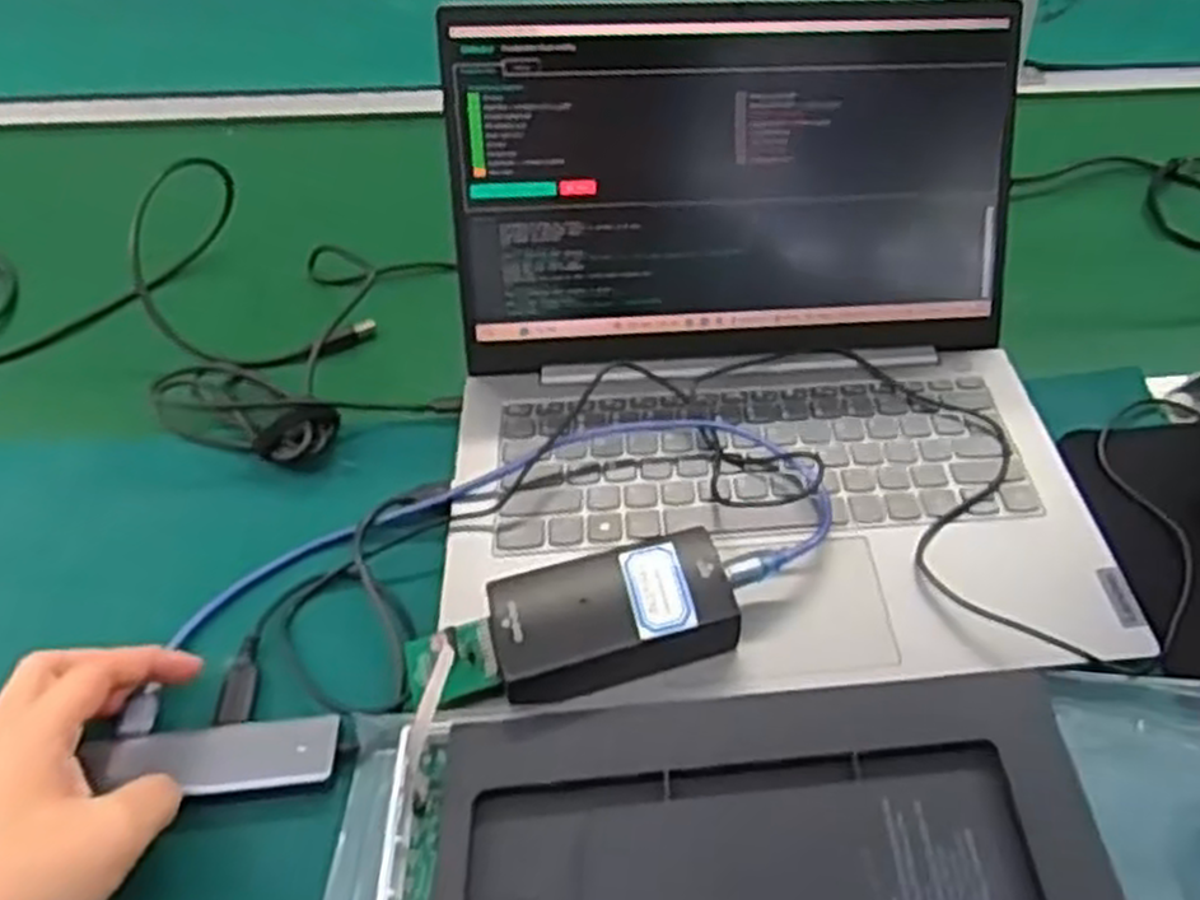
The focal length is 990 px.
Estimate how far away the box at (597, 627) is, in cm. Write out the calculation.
Endpoints: (493, 653), (734, 590)
Actual size ≈ 10.9 cm
Apparent size = √((734 - 493)² + (653 - 590)²) = 249 px
Distance from the camera = focal length · actual size / apparent size = 990 · 10.9 / 249 = 43.3 cm
